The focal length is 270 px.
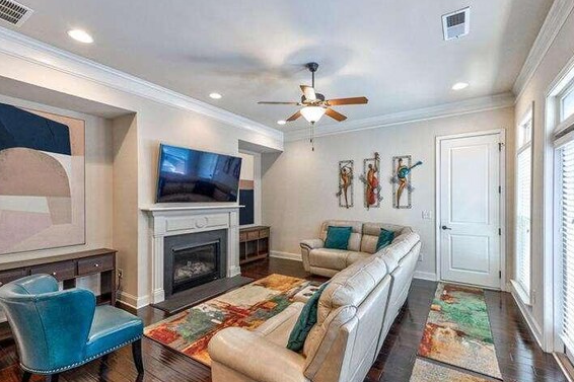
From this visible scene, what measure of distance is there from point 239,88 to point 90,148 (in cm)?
217

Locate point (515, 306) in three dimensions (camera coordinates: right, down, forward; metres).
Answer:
(2.96, 1.50, 3.38)

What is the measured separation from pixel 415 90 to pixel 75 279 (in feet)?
17.2

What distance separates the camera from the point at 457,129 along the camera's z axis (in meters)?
4.43

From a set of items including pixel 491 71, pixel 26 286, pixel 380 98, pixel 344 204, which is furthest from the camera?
pixel 344 204

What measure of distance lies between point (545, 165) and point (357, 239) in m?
3.03

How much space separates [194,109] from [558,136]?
175 inches

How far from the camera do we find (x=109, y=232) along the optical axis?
398cm

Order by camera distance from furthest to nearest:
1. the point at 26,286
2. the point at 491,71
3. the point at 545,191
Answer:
1. the point at 491,71
2. the point at 545,191
3. the point at 26,286

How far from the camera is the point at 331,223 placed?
5434 mm

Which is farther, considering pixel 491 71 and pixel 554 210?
pixel 491 71

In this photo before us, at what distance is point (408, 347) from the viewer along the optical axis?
8.37ft

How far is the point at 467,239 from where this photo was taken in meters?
4.29

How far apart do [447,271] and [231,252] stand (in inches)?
146

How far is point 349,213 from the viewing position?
547 cm

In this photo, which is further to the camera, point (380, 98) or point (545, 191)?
point (380, 98)

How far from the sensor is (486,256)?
4.13 m

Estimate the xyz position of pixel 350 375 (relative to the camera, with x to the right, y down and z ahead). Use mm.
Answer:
(363, 1051, 1518)

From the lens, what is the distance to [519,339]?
261 centimetres

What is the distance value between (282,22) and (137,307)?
3.73 m

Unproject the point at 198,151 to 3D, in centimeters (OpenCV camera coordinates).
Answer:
(-134, -60, 426)

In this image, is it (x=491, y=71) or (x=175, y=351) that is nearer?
(x=175, y=351)

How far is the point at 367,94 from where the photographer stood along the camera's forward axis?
4.05 meters
